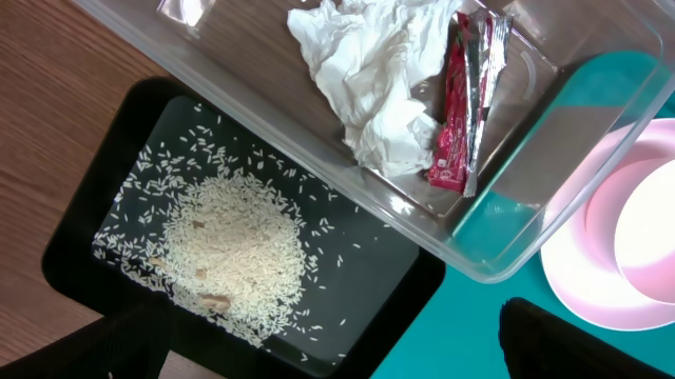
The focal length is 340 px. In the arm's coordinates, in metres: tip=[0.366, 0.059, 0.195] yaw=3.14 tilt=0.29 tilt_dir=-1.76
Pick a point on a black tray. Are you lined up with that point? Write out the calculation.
Black tray: at (406, 278)
Going straight down, the gripper lands at: (325, 189)
Gap right in the picture ≈ 0.073 m
Gap up in the picture ≈ -0.081 m
Picture right, in the arm's axes = (cos(yaw), sin(yaw)) = (cos(3.14), sin(3.14)) = (-1.000, 0.002)
Picture up, in the arm's axes = (-sin(yaw), cos(yaw)) = (-0.002, -1.000)
Move = gap right × picture right + gap up × picture up = 0.073 × (-1.000, 0.002) + (-0.081) × (-0.002, -1.000) = (-0.073, 0.081) m
New position = tip + move = (0.366, 0.059) + (-0.073, 0.081) = (0.293, 0.140) m
Length of the move = √((-0.073)² + 0.081²) = 0.109 m
Lined up (within 0.02 m)? 0.109 ≥ 0.02, so no
